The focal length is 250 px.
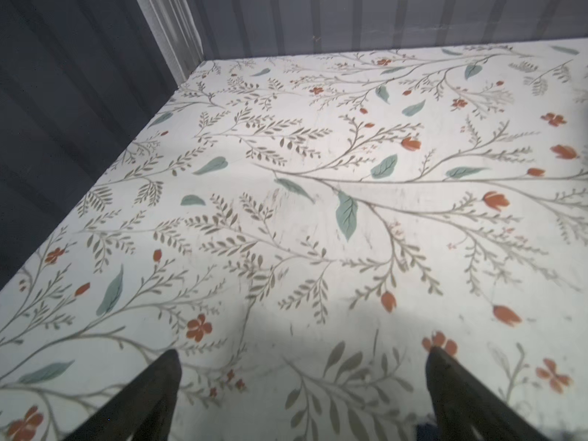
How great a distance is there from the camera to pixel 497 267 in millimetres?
136

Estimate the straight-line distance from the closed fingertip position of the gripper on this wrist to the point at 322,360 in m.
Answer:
0.035

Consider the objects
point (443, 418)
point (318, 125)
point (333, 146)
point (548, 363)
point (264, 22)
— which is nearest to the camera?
point (443, 418)

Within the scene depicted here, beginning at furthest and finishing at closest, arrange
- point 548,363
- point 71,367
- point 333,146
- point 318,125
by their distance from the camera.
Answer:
point 318,125, point 333,146, point 71,367, point 548,363

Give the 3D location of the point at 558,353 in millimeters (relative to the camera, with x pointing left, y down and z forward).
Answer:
(-122, 57, 110)

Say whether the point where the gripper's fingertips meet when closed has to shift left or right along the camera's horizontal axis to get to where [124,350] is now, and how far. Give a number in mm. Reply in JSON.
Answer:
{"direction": "left", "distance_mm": 99}

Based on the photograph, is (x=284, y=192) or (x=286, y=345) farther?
(x=284, y=192)

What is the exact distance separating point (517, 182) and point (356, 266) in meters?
0.129

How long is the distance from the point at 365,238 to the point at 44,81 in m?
0.337

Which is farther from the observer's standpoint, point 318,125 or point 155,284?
point 318,125

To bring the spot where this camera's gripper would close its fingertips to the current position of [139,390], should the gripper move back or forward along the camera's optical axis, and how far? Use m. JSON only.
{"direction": "back", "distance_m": 0.021}

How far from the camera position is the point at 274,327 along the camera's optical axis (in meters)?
0.137

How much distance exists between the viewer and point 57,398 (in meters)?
0.133

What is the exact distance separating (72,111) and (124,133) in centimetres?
5.3

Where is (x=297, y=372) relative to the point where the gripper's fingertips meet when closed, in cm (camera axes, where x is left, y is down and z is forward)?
(0.1, 2.1, 2.7)

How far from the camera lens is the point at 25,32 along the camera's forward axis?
23.6 centimetres

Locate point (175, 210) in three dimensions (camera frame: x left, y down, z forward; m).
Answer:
(0.095, -0.008, 0.202)

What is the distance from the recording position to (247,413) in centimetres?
11.6

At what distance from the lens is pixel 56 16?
0.258m

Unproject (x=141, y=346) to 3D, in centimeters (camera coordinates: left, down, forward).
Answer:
(8.6, 6.7, 14.2)

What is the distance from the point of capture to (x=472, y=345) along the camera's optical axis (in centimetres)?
11.7

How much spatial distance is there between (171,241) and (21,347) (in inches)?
3.89

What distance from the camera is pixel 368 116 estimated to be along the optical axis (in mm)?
236

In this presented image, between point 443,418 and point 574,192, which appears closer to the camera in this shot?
point 443,418

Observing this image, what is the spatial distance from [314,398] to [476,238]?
0.127m

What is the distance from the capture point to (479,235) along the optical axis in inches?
5.87

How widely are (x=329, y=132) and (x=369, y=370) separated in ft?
0.602
